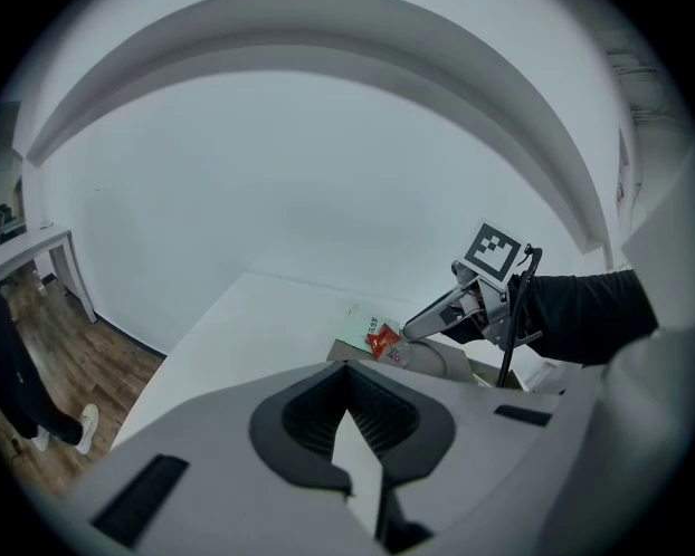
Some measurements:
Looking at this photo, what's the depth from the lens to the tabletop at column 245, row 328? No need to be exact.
28 centimeters
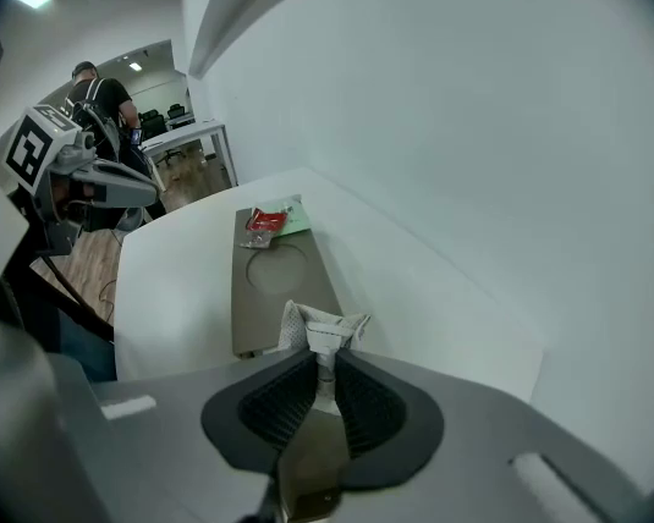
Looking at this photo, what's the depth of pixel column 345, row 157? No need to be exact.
43 centimeters
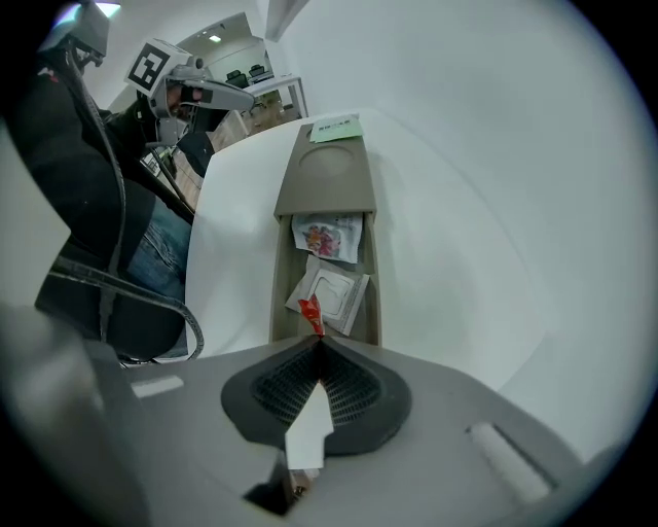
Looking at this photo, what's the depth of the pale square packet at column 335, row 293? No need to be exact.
18 centimeters
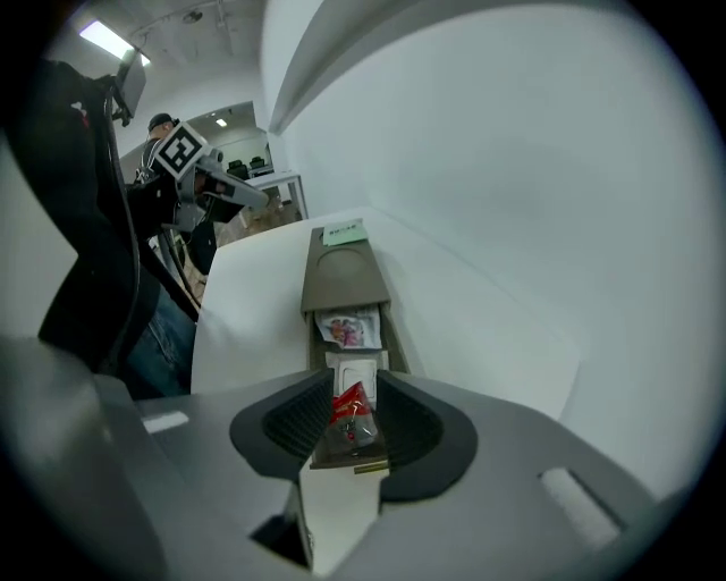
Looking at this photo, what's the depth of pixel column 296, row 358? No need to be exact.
23 centimeters
